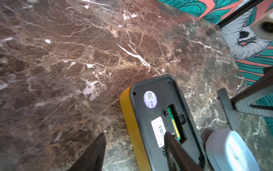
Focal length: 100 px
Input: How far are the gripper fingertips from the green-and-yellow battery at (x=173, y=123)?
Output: My estimate: 8.1 cm.
